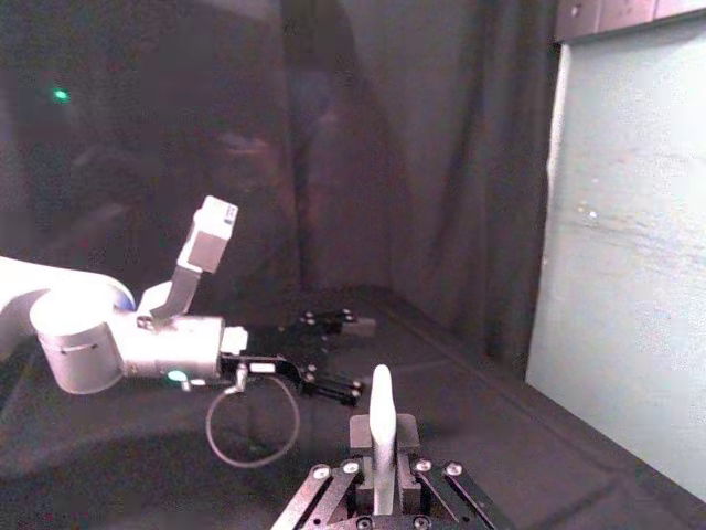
camera proximity the point at (x=122, y=353) vs the point at (x=503, y=283) - The point at (x=122, y=353).
camera proximity the point at (x=400, y=43) vs the point at (x=453, y=433) - The point at (x=453, y=433).
camera proximity the point at (x=319, y=260) vs the point at (x=216, y=497) - The point at (x=216, y=497).
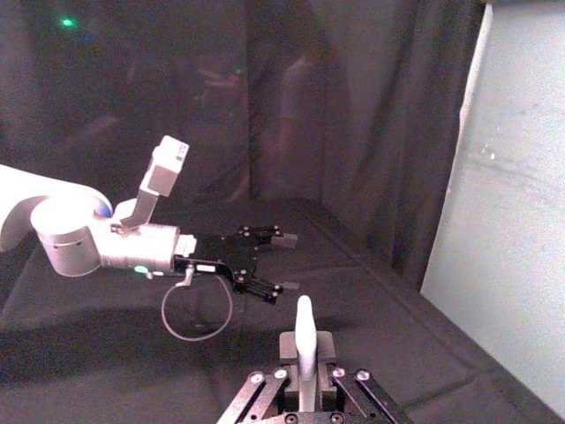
camera proximity the point at (x=132, y=148) vs the point at (x=405, y=352) - The point at (x=405, y=352).
camera proximity the point at (x=357, y=149) vs the point at (x=353, y=306) - The point at (x=353, y=306).
camera proximity the point at (x=177, y=305) vs the point at (x=131, y=109) - The point at (x=177, y=305).
